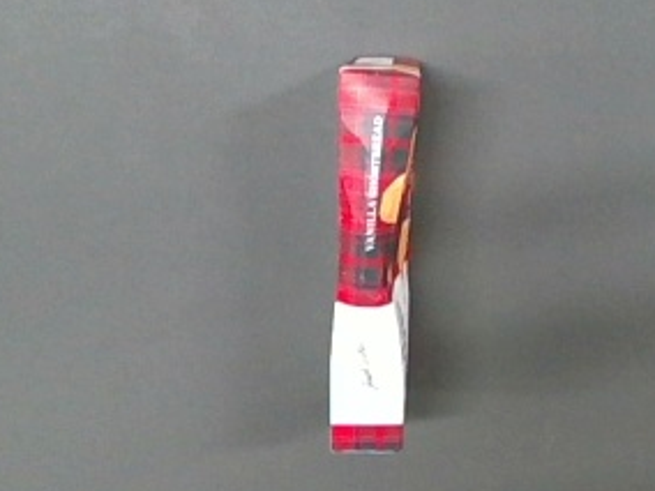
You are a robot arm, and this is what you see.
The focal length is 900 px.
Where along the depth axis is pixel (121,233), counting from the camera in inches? 23 in
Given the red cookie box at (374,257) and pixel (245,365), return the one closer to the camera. the red cookie box at (374,257)
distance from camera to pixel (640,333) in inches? 23 in
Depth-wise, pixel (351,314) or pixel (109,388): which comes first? pixel (351,314)
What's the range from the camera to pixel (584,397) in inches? 23 in
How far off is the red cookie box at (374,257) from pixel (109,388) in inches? 9 in
